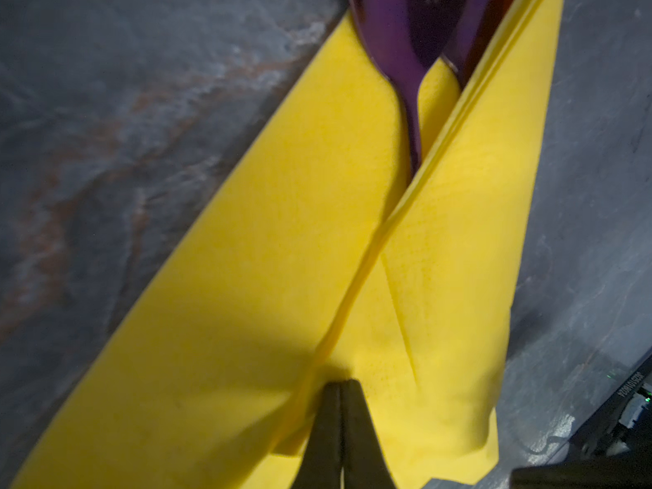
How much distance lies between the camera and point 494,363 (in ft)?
0.387

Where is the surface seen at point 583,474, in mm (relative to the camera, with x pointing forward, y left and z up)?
(94, -90, -75)

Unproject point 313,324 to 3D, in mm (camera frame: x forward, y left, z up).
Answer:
(83, 3, -22)

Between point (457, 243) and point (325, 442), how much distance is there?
0.216ft

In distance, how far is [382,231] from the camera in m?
0.082

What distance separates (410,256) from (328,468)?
0.181ft

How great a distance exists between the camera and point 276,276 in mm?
74

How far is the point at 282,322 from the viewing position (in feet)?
0.258

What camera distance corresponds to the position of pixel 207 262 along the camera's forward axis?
0.219 feet

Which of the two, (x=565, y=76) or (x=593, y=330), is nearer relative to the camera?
(x=565, y=76)

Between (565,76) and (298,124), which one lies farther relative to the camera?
(565,76)

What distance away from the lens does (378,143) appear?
7.4 cm

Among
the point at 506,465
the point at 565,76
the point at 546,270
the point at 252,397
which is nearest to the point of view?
the point at 252,397

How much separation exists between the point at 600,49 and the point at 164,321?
18.1 centimetres

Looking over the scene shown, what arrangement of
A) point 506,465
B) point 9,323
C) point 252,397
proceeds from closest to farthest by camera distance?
point 9,323
point 252,397
point 506,465

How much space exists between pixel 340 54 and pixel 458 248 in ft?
0.209

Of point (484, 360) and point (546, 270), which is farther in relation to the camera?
point (546, 270)

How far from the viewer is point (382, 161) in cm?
7.6

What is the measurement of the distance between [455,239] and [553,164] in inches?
2.80

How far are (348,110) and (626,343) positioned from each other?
33.7cm

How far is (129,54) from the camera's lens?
0.171ft

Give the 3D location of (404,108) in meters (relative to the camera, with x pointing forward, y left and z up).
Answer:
(0.074, -0.021, 0.035)

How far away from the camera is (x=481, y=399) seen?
0.388 ft
